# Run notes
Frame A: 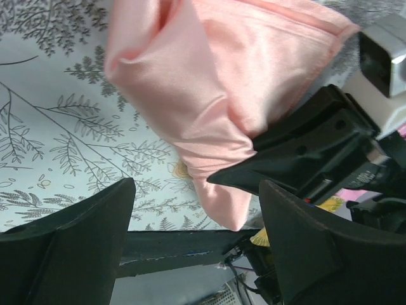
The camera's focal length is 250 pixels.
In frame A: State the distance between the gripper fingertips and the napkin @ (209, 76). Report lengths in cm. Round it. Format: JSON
{"answer_cm": 6}

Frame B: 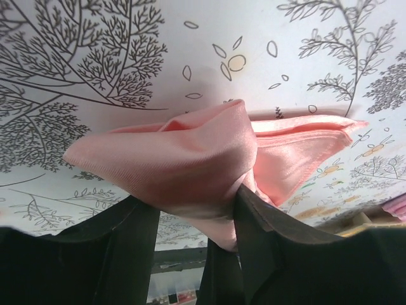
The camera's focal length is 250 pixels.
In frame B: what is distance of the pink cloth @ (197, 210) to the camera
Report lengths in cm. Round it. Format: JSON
{"answer_cm": 13}

